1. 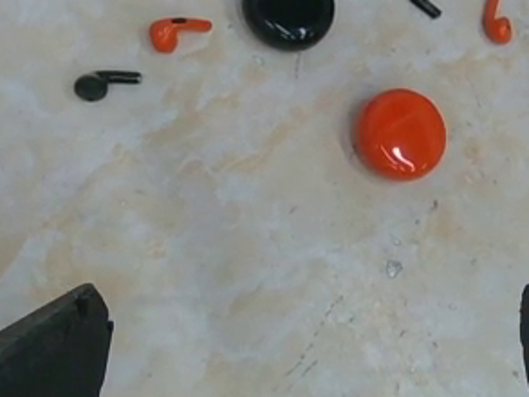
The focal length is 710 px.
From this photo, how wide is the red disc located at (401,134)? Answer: About 5.0 centimetres.
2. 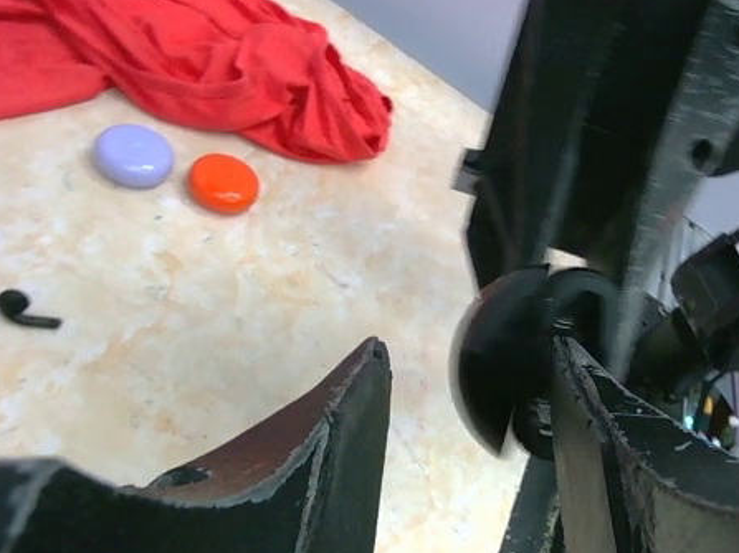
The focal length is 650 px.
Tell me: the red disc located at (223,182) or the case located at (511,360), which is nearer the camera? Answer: The case.
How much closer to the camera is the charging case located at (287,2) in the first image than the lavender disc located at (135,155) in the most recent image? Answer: 6.9 centimetres.
